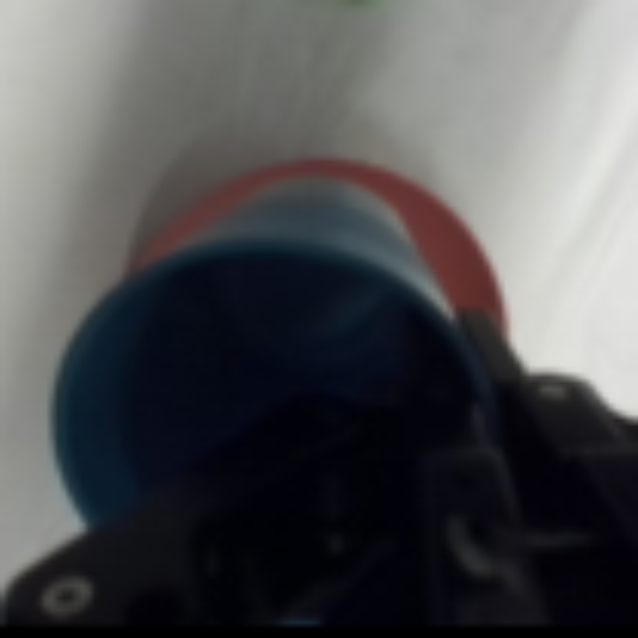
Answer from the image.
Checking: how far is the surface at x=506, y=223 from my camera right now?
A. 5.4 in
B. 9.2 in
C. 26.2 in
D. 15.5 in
D
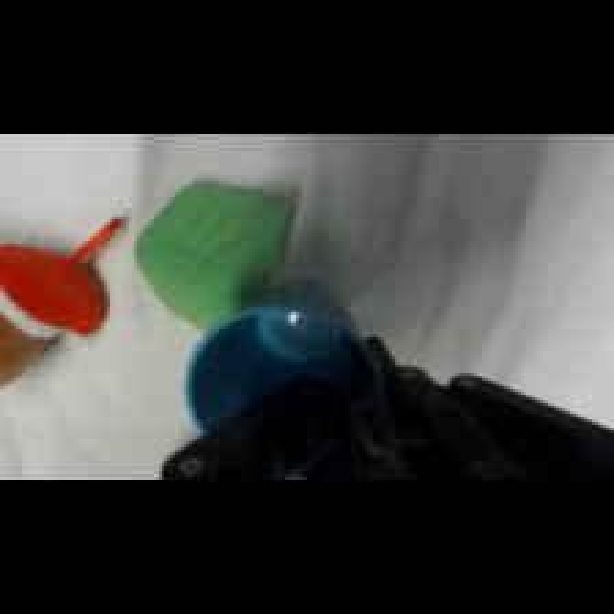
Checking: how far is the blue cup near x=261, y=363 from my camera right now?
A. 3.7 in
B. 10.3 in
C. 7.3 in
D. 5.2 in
C
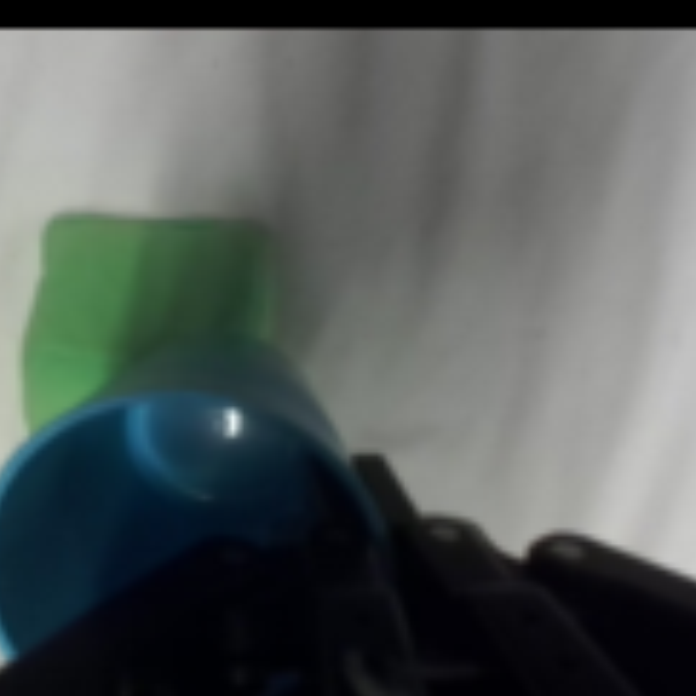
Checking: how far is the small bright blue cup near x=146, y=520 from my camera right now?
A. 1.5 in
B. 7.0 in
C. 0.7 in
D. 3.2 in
B
